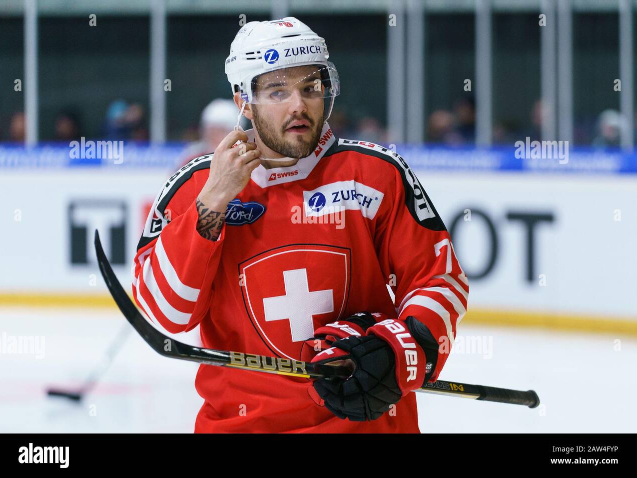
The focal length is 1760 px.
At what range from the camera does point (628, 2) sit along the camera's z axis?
11.5m

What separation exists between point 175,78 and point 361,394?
978cm

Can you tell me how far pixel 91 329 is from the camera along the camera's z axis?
1018 cm

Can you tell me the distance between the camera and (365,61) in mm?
13102

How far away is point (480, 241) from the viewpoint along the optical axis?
9.95 meters

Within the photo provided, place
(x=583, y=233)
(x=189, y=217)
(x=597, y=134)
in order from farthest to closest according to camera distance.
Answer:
1. (x=597, y=134)
2. (x=583, y=233)
3. (x=189, y=217)

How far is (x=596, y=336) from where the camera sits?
9.59m

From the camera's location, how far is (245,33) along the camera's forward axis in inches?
130

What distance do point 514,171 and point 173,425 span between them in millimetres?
4059

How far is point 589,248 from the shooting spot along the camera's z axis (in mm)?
9680

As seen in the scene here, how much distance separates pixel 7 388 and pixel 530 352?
2671mm

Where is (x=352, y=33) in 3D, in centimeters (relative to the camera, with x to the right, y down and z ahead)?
(25, -150, 1286)

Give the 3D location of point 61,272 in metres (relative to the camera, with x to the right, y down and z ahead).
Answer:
(-1.60, 0.21, 10.96)

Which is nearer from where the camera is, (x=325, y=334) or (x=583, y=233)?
(x=325, y=334)

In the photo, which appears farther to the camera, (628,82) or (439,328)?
(628,82)

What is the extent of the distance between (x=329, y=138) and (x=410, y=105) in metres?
8.45

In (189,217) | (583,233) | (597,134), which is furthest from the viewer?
(597,134)

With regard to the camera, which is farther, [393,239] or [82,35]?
[82,35]

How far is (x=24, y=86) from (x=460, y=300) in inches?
364

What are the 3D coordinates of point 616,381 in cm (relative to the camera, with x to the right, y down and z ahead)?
(135, 64, 793)

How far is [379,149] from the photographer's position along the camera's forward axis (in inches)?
130

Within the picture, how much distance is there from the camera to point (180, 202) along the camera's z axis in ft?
10.6

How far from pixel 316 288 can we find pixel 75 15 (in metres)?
9.86
